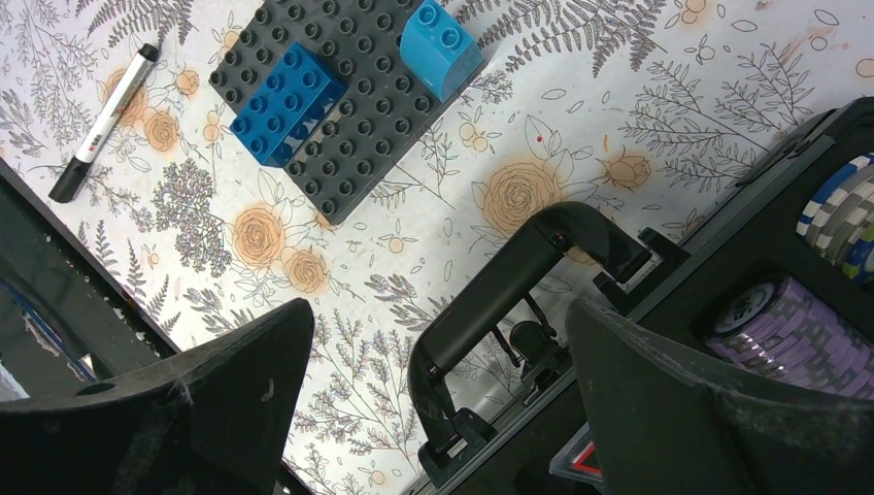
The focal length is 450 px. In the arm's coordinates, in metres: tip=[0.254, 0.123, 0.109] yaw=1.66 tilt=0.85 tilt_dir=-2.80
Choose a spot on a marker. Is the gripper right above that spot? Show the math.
Marker: pixel (71, 180)
Where the gripper would land: (486, 279)
Error right in the picture: about -0.312 m
Error up in the picture: about 0.063 m
Picture right, in the arm's axes = (cos(yaw), sin(yaw)) = (cos(1.66), sin(1.66)) = (-0.089, 0.996)
Picture up, in the arm's axes = (-sin(yaw), cos(yaw)) = (-0.996, -0.089)
Move = error right * picture right + error up * picture up = -0.312 * (-0.089, 0.996) + 0.063 * (-0.996, -0.089) = (-0.035, -0.316) m
Goal = tip + move = (0.254, 0.123) + (-0.035, -0.316) = (0.219, -0.193) m
Distance to move = sqrt((-0.035)^2 + (-0.316)^2) = 0.318 m
Lined up (within 0.02 m)? 0.318 >= 0.02, so no
